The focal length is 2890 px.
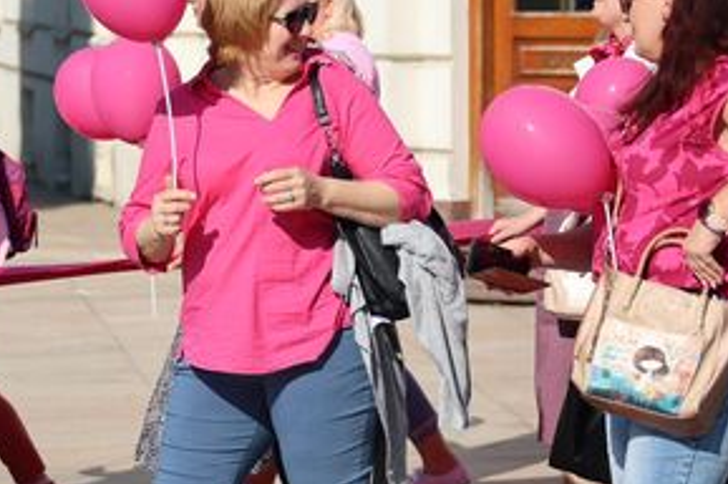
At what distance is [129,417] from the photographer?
11297 mm

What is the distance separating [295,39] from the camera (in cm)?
616

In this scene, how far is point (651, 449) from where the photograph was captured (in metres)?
5.85

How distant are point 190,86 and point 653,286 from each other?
1163 millimetres

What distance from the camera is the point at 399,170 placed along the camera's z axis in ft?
20.4

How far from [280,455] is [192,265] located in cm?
45

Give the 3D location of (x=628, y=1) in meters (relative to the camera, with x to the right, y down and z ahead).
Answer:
(0.56, -0.51, 6.19)

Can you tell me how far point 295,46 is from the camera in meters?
6.18

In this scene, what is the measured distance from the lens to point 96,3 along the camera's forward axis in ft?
21.3

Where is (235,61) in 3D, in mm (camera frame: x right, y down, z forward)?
(-276, -387, 6201)

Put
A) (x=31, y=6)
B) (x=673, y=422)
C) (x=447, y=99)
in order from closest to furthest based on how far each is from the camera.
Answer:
(x=673, y=422) → (x=447, y=99) → (x=31, y=6)

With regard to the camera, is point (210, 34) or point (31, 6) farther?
point (31, 6)

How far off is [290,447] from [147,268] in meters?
0.49

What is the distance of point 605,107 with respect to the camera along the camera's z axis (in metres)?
6.84

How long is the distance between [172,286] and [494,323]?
2630 mm

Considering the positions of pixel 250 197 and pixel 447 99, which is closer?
pixel 250 197

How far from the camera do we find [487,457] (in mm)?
10160

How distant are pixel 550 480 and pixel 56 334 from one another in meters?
4.77

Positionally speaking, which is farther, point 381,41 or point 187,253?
point 381,41

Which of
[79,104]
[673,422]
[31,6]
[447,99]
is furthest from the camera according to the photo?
[31,6]

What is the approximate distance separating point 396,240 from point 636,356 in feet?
2.40

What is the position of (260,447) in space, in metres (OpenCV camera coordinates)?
(-0.22, 0.45, 6.28)

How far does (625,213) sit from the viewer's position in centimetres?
595
